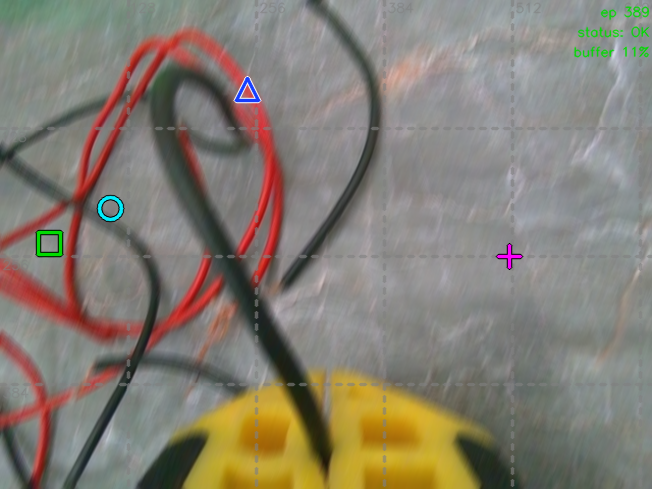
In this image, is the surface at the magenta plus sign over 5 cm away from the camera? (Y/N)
Y.

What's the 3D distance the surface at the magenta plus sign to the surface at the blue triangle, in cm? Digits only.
10

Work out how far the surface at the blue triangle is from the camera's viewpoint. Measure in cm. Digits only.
14

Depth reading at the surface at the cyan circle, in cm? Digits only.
17

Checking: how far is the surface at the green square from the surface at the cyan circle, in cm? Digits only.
4

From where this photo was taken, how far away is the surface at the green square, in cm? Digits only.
18

